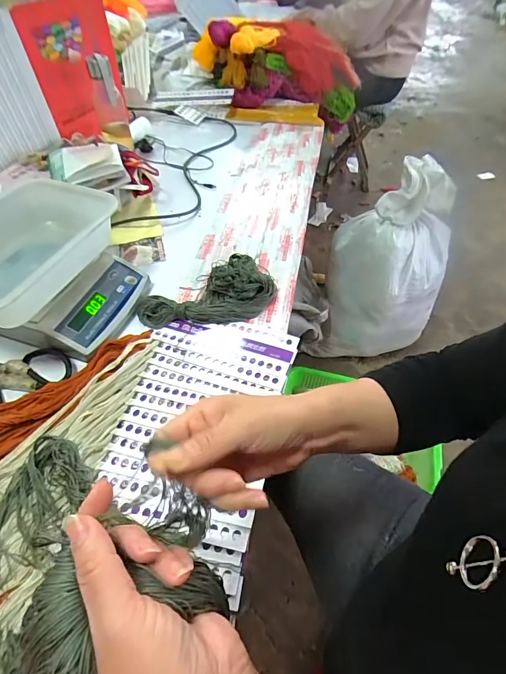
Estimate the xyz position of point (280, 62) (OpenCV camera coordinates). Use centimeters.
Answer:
(8.7, -88.5, 122.3)

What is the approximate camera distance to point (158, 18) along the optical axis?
5.447ft

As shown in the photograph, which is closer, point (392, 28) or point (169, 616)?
point (169, 616)

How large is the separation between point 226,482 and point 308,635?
87.0cm

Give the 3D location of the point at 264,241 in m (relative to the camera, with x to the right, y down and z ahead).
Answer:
(0.024, -0.195, 0.776)

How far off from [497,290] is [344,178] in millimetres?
1139

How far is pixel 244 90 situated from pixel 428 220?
2.228 ft

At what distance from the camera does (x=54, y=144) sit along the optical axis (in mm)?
875

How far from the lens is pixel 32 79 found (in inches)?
31.36

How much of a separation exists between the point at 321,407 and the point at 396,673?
23.0 centimetres

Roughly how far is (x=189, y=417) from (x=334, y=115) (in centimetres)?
143.0

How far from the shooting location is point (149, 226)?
0.794 m

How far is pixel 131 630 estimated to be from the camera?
0.587 ft

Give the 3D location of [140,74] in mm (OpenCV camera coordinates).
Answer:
(-358, -833, 1203)

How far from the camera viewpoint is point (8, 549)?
1.312 ft

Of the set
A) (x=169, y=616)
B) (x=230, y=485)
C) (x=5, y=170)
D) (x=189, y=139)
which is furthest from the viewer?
(x=189, y=139)

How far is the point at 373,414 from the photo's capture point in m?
0.328

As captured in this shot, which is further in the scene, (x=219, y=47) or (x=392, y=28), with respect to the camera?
(x=392, y=28)

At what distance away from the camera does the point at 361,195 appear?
2.226 m

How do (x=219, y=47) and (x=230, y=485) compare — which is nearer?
(x=230, y=485)

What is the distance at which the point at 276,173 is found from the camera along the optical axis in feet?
3.186

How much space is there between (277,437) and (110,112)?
0.913 metres

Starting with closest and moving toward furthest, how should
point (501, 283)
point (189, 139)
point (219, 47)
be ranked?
point (189, 139) < point (219, 47) < point (501, 283)
